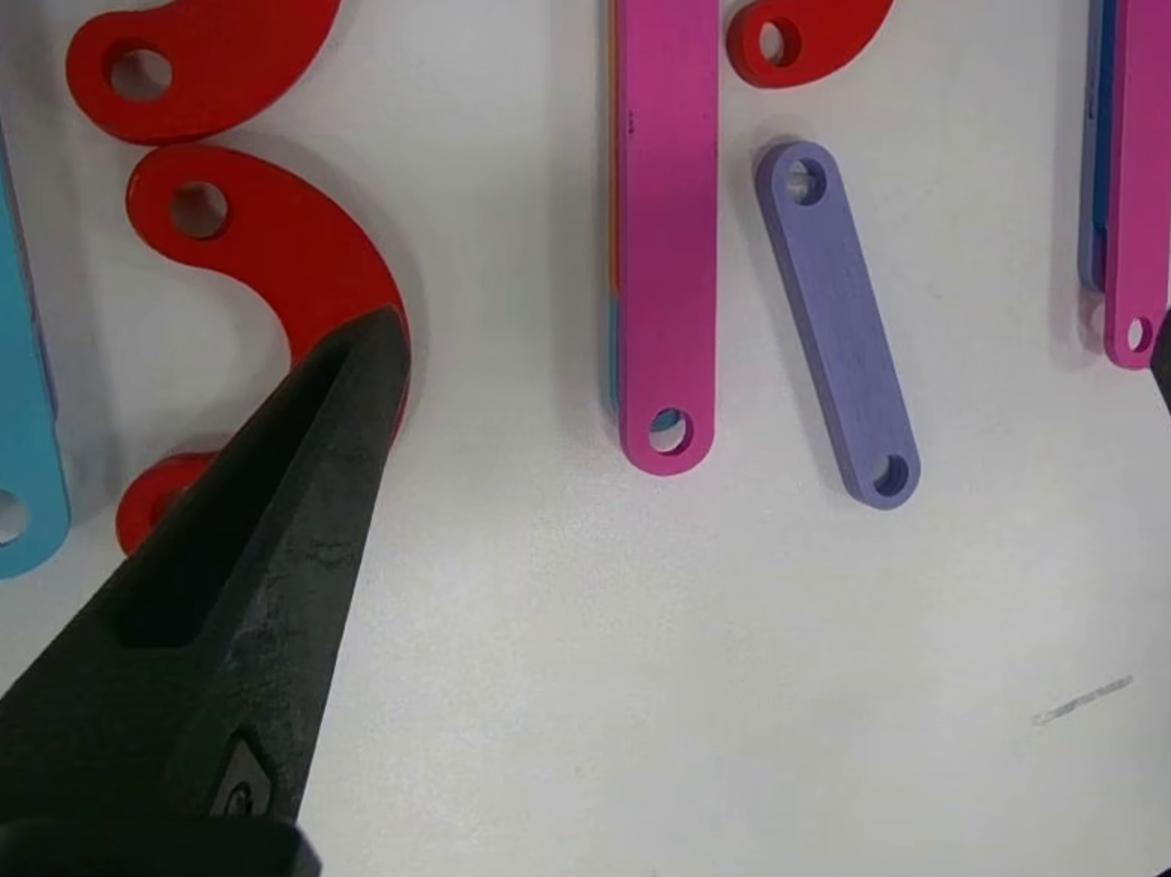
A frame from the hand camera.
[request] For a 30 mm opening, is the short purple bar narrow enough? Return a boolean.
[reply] True
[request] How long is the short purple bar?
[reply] The maximum extent of the short purple bar is roughly 87 mm.
